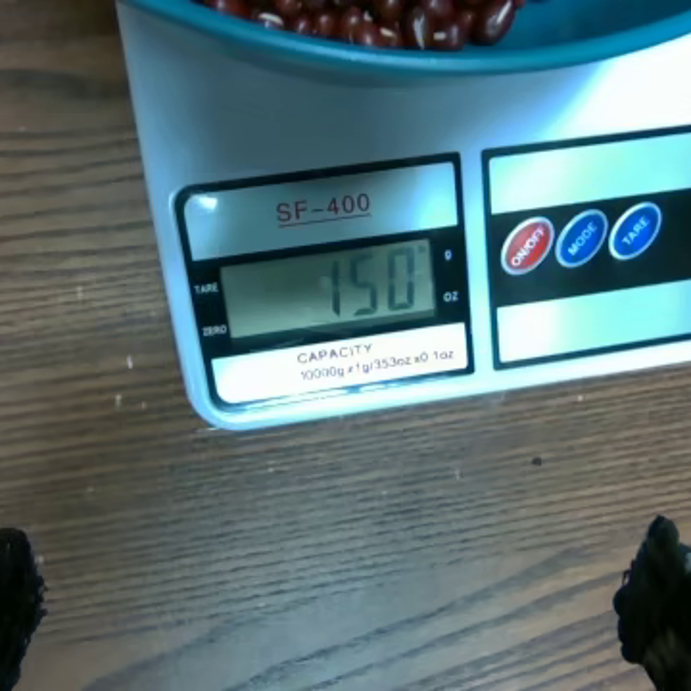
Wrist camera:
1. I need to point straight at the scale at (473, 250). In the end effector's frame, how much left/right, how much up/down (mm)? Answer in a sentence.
You'd move 32 millimetres to the right and 26 millimetres up.
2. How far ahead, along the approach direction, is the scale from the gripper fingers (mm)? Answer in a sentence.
The scale is 79 millimetres ahead.
